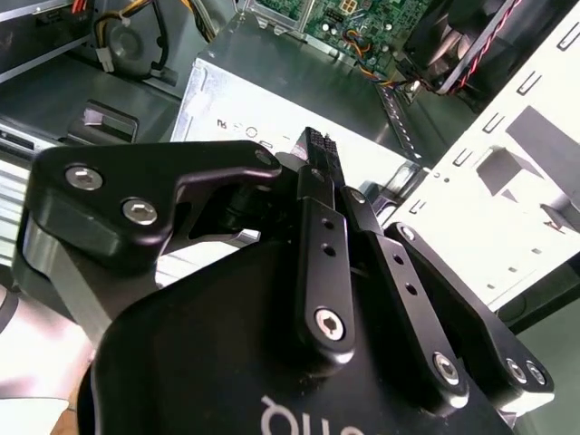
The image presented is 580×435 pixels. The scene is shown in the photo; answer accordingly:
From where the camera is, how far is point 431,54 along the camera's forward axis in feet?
0.76

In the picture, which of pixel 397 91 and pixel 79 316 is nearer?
pixel 79 316

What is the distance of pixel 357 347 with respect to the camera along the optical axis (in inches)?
3.09

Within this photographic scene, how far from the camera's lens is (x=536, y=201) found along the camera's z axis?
409mm

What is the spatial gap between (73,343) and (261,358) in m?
0.42

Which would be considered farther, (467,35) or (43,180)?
(467,35)

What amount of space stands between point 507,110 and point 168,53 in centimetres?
28.1

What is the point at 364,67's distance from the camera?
317 mm

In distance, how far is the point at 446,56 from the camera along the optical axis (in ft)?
0.75

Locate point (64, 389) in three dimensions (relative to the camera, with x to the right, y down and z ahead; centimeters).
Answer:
(-24.5, 19.0, 38.8)

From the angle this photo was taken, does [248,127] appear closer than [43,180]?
No

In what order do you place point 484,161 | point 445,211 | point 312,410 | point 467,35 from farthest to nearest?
point 445,211 > point 484,161 > point 467,35 > point 312,410

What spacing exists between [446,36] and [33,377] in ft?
1.63

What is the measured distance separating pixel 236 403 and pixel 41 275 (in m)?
0.06

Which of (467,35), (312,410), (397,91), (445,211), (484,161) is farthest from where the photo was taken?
(445,211)

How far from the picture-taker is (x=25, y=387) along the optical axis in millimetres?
379

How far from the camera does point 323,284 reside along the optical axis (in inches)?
3.05

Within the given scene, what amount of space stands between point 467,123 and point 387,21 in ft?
0.48

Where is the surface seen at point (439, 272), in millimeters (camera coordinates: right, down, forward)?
(48, 18, 114)

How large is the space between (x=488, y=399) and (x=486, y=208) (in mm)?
390

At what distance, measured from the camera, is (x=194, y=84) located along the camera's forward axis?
189 millimetres

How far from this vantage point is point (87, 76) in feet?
1.01

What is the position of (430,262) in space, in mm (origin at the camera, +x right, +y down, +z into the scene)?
(46, 15, 117)
